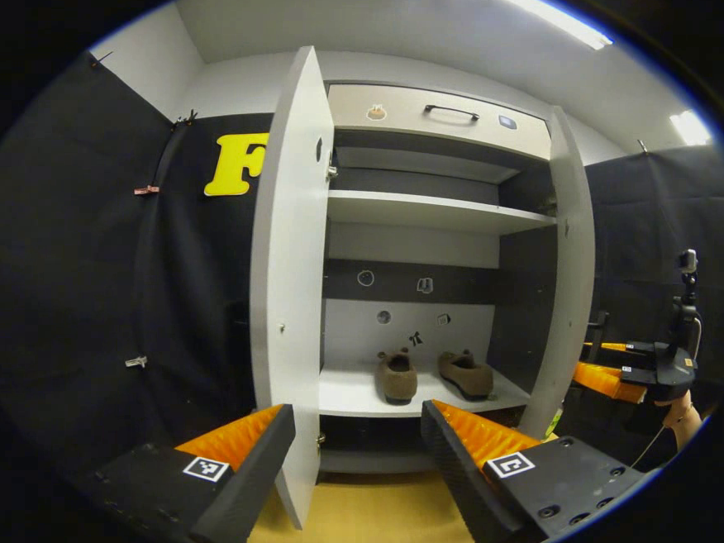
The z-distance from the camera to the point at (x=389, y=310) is 0.714 meters.
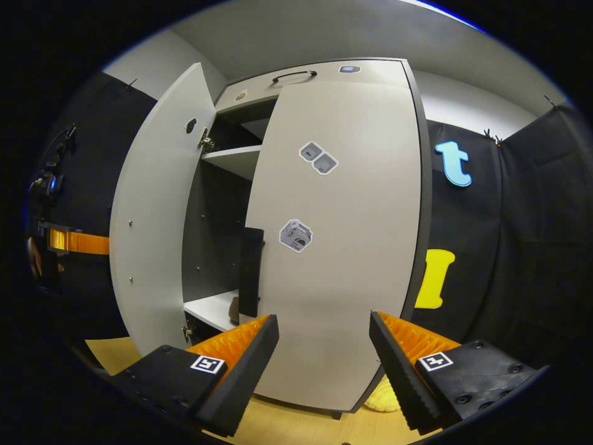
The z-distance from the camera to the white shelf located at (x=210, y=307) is 0.461 meters.
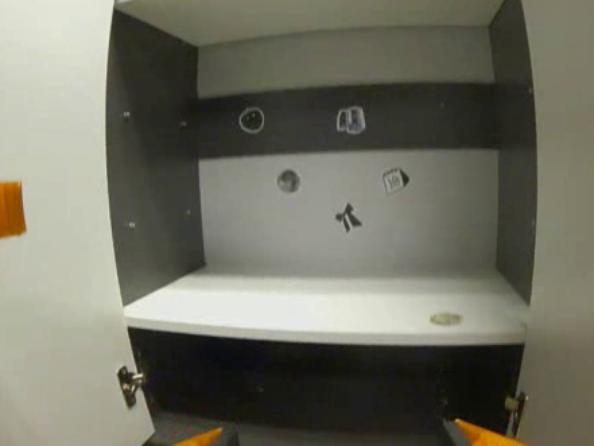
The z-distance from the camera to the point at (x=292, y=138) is 0.688 meters.
